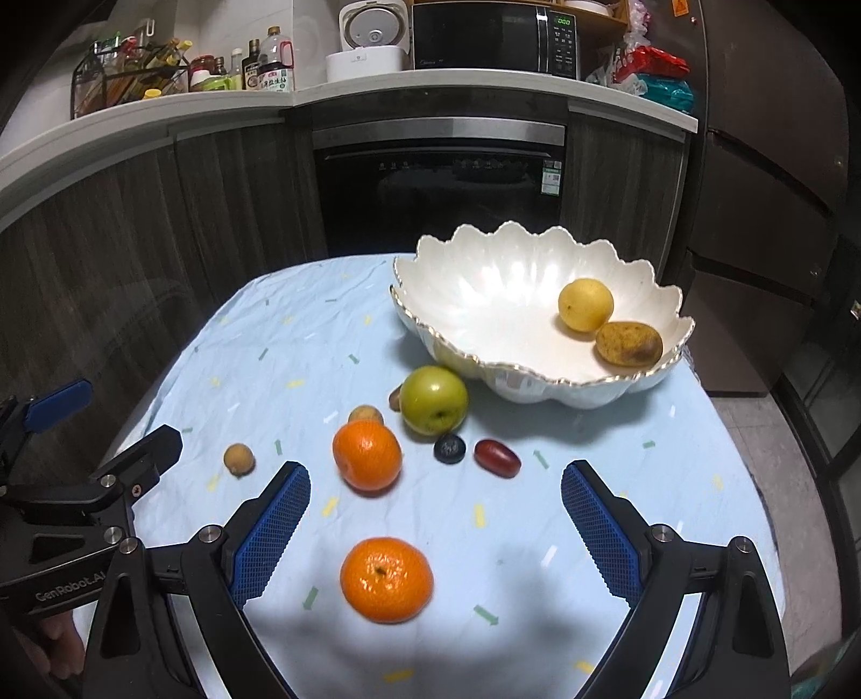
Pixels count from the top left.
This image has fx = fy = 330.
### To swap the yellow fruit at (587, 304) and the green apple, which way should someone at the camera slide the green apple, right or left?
Right.

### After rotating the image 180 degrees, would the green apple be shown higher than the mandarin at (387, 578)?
No.

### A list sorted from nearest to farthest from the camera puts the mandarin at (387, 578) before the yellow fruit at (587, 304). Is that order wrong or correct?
Correct.

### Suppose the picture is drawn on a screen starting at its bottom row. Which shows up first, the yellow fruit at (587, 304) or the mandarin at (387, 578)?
The mandarin.

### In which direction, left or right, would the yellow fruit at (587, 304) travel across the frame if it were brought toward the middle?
Left.

